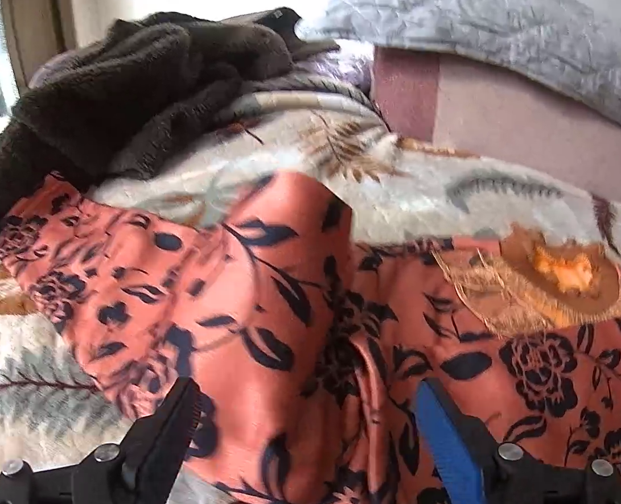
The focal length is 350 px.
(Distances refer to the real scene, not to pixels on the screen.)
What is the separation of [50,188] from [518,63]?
0.61 metres

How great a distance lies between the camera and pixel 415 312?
225mm

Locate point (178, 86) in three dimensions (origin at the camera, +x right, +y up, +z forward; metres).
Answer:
(-0.170, 0.222, 0.400)

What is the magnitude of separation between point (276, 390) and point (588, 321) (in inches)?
10.63

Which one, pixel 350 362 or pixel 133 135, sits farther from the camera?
pixel 133 135

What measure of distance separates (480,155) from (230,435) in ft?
1.76

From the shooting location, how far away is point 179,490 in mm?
134

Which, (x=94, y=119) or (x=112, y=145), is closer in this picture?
(x=94, y=119)

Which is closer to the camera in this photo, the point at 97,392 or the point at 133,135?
the point at 97,392

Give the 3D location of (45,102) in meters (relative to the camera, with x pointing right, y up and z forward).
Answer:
(-0.279, 0.171, 0.269)

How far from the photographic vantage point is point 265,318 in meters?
0.15

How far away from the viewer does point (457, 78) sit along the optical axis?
45.8 centimetres

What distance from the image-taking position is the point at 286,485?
11.9 centimetres

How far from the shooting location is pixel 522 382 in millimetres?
178

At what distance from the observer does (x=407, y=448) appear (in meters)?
0.15

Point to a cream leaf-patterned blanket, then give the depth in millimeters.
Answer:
(21, 411), 151 millimeters

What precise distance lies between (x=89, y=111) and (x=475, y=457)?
17.18 inches

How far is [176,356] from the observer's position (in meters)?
0.15

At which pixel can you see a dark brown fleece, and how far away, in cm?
(118, 98), 33.7 cm
